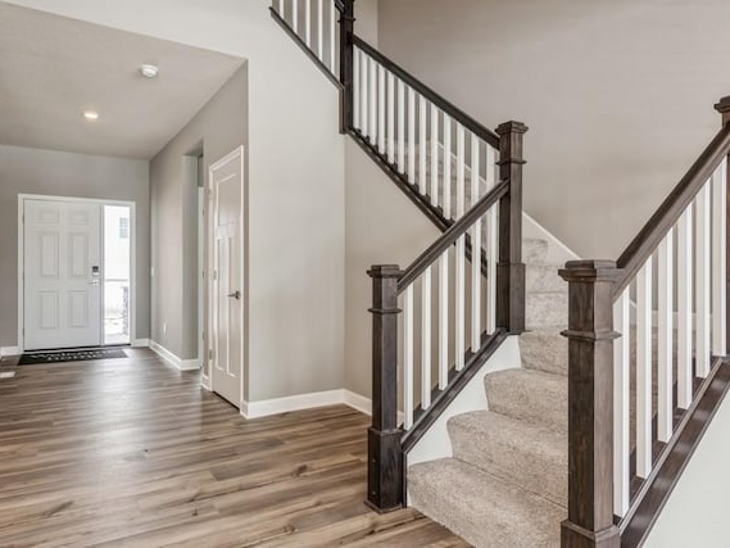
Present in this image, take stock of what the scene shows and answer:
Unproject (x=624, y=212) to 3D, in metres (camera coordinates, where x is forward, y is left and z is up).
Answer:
(3.06, -1.55, 0.37)

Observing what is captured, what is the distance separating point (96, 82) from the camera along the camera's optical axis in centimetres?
417

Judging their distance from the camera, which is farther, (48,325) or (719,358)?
(48,325)

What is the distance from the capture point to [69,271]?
6736 millimetres

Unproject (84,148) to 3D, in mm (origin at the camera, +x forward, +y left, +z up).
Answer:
(6359, 3587, 1604)

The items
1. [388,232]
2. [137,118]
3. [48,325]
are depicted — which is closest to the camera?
[388,232]

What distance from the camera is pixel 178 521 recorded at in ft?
7.04

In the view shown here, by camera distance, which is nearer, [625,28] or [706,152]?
[706,152]

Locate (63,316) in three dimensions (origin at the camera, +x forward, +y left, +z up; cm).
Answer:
(669, 405, -57)

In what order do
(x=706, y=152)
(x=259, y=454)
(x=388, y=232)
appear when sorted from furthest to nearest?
(x=388, y=232) > (x=259, y=454) > (x=706, y=152)

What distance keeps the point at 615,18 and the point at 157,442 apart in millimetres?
3831

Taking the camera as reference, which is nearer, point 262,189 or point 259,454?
point 259,454

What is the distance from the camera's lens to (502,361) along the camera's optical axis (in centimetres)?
264

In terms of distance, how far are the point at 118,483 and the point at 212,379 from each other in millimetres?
1974

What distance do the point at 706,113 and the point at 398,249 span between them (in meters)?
1.89

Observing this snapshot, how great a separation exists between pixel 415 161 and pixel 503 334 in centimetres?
144

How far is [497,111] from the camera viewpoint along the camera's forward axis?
3.88m

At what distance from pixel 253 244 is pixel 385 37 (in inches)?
104

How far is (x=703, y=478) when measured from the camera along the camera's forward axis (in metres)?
1.73

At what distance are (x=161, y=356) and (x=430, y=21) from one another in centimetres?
482

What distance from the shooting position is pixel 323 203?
398 cm

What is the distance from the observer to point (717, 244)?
6.28 ft

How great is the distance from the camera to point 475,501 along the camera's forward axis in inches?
80.3
